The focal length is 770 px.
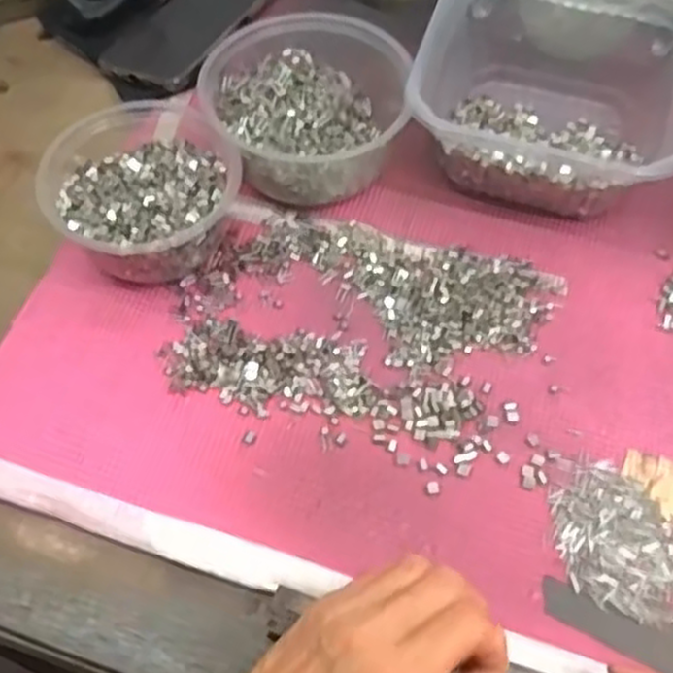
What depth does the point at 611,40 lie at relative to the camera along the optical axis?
60.8 cm

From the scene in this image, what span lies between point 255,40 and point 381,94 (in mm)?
93

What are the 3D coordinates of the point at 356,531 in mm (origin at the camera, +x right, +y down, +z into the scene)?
(11, 102, 403)

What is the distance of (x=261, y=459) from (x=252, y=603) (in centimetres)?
7.6

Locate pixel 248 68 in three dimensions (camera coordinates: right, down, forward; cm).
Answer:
(-5.8, -17.6, 51.6)

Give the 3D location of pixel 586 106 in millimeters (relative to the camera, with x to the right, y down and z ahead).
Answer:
(184, -170, 573)

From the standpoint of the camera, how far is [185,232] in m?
0.443

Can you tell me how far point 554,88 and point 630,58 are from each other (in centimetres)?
6.9

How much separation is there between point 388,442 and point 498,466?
6.1cm

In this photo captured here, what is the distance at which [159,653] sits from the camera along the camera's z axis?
0.382 m

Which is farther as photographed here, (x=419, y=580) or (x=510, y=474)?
(x=510, y=474)

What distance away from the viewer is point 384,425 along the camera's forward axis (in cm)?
43.3

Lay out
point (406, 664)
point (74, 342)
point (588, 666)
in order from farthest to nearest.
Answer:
point (74, 342) > point (588, 666) > point (406, 664)

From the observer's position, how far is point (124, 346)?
1.523 ft

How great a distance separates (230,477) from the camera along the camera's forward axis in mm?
419

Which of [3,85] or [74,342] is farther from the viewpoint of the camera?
[3,85]

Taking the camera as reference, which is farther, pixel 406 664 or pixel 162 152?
pixel 162 152

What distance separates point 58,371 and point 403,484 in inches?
8.24

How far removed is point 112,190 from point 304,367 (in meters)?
0.154

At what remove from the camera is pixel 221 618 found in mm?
389

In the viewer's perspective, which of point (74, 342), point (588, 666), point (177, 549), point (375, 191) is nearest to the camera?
point (588, 666)

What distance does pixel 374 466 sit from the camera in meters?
0.422

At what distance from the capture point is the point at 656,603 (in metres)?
0.380
